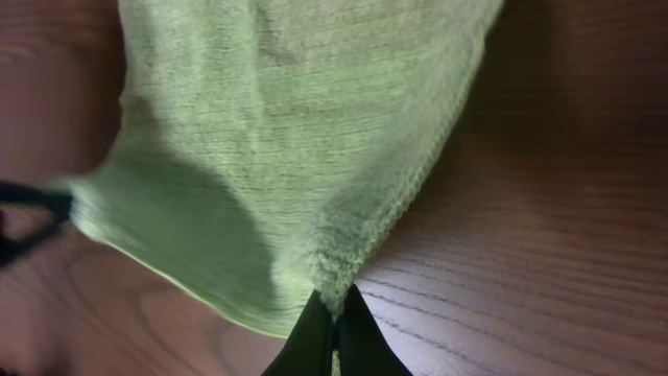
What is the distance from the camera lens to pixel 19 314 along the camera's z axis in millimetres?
396

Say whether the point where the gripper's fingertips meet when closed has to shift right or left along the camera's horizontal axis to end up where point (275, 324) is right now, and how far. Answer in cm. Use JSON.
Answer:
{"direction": "left", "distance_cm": 3.3}

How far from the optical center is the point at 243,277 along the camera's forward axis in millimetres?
215

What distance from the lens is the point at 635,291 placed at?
131 mm

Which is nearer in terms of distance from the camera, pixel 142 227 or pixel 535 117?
pixel 535 117

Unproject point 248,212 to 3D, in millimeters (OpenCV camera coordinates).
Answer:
(-53, 17, 220)

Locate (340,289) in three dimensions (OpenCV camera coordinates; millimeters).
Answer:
(3, 26, 86)

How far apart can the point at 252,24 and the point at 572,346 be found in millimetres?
235

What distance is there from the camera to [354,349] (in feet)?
0.20

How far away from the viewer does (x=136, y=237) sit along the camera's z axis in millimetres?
242

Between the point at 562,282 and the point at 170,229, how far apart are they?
23.4 cm

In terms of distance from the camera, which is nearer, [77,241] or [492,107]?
[492,107]

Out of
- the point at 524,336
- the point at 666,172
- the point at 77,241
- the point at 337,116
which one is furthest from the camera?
the point at 77,241

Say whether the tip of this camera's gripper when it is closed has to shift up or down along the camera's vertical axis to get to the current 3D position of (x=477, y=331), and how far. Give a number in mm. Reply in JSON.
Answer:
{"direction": "down", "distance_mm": 33}

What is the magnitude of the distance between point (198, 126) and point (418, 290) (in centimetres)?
17.8

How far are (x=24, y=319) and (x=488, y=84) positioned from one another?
1.728 ft

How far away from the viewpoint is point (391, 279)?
17.6 centimetres

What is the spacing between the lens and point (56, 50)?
33.3 cm

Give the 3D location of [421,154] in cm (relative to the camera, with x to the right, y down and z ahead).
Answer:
(4.3, -1.5, 16.1)

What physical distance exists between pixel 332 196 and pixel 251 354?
12.7 centimetres

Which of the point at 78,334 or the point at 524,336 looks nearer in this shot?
the point at 524,336

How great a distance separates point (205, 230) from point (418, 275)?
0.477ft

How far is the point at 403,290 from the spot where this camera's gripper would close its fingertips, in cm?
8.9

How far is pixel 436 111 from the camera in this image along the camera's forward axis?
15.9 cm

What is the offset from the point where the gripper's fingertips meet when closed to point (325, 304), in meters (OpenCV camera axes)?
(-0.001, -0.007, -0.015)

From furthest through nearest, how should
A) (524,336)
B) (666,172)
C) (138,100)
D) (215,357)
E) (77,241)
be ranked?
(77,241) → (138,100) → (215,357) → (524,336) → (666,172)

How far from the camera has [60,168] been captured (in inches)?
13.30
